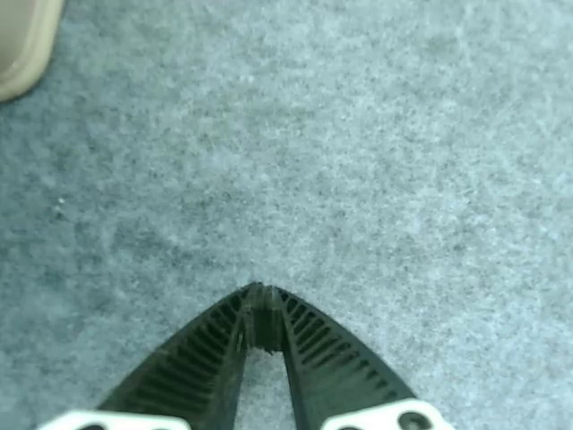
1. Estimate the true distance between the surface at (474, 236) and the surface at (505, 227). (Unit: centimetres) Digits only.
1.2
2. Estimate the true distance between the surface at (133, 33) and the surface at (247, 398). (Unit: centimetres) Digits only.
12.0
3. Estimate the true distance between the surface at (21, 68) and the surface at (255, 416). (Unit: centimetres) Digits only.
12.6
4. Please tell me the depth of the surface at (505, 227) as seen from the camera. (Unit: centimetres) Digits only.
14.2
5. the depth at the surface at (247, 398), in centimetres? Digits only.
12.6
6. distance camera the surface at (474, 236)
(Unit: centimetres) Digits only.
14.0
